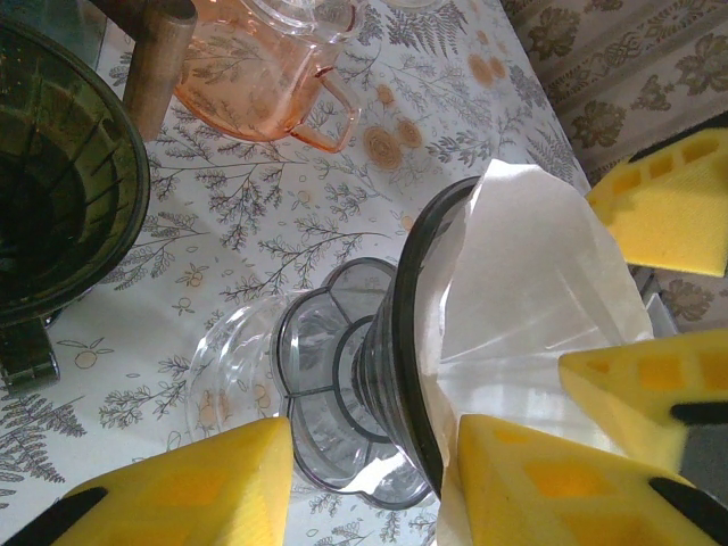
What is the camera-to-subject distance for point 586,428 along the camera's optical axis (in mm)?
144

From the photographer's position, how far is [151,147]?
247 mm

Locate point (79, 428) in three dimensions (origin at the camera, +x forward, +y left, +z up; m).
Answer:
(0.194, 0.128, -0.068)

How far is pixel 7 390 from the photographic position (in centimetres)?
18.3

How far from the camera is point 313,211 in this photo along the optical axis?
11.94 inches

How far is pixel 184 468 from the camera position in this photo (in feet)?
0.231

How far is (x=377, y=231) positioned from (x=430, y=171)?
9.7 centimetres

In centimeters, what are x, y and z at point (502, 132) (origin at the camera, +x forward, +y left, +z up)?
(48.9, -14.9, 15.6)

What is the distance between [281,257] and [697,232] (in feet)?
0.694

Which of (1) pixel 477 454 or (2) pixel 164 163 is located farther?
(2) pixel 164 163

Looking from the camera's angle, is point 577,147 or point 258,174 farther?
point 577,147

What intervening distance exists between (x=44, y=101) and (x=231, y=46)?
0.547 feet

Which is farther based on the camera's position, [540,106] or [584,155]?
[584,155]

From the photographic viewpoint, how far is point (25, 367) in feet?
0.432

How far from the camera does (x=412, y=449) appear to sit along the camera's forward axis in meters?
0.098

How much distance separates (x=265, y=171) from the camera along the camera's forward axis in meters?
0.288

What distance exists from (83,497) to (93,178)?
0.143 m
